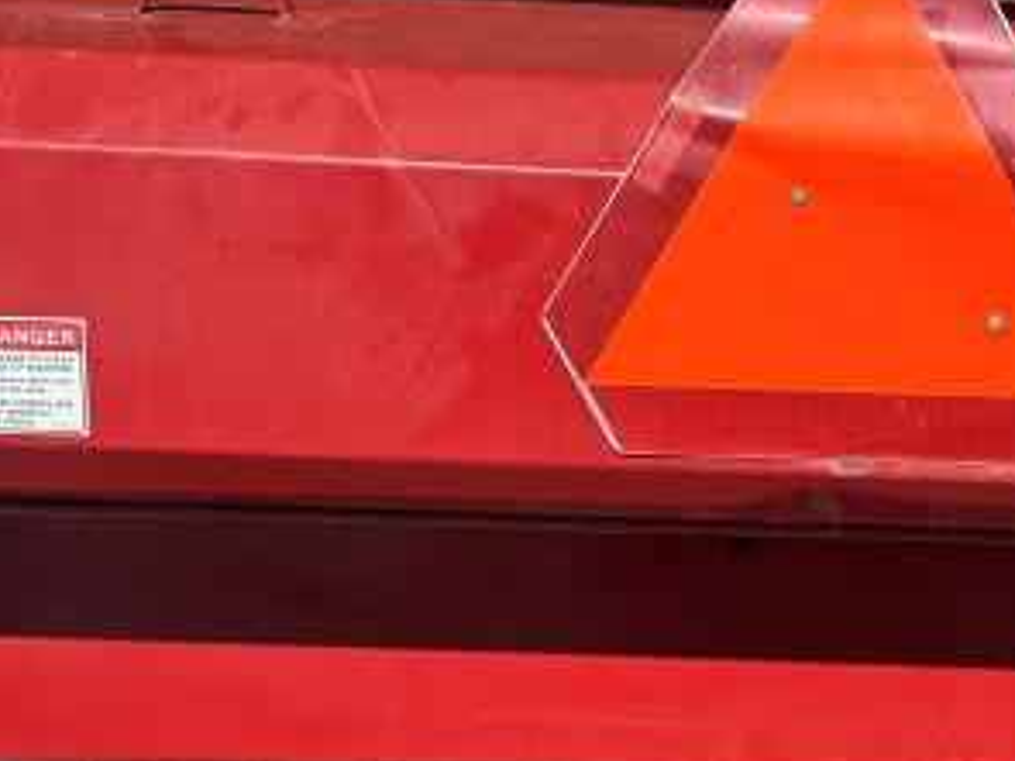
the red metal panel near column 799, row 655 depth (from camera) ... 162 centimetres
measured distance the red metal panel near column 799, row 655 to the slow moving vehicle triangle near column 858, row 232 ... 39 centimetres
